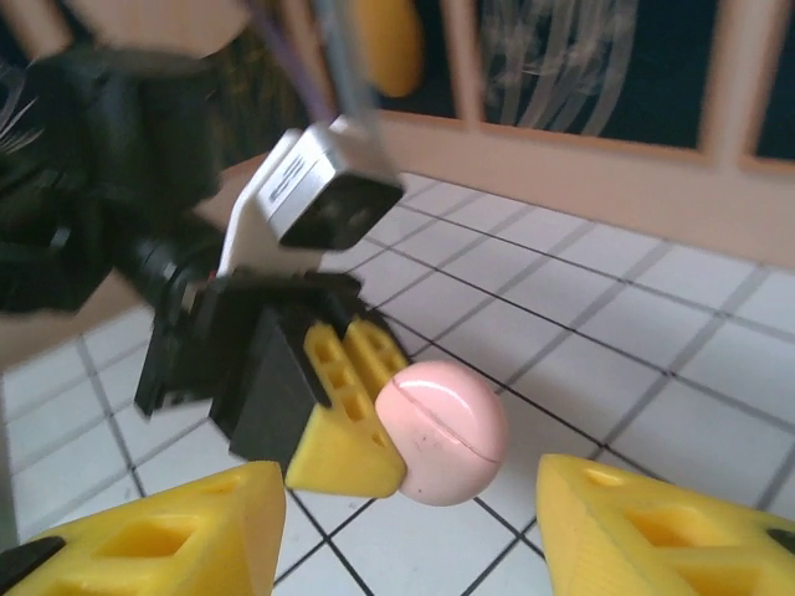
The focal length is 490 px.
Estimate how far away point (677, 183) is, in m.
0.539
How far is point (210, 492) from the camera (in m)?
0.077
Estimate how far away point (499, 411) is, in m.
0.165
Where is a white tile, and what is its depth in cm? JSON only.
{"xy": [704, 446], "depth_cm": 36.4}
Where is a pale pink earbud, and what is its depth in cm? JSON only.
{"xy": [440, 412], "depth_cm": 16.4}
